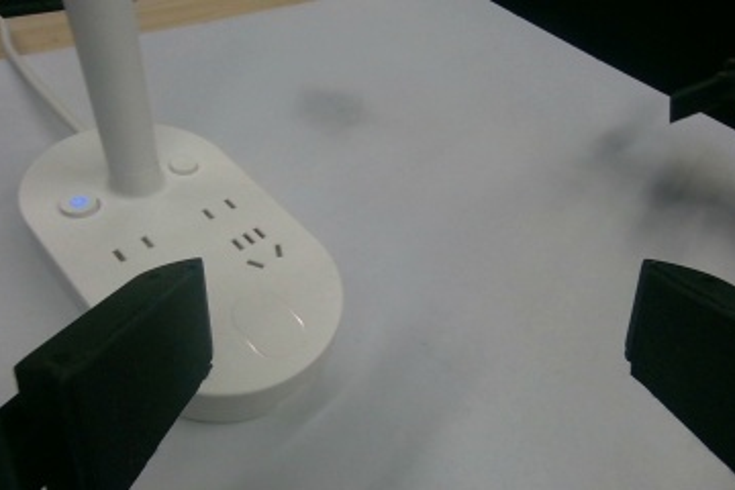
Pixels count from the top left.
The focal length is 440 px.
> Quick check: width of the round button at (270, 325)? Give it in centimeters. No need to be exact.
I'd put it at 2 cm.
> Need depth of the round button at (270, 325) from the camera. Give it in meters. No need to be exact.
The round button at (270, 325) sits about 0.19 m away.
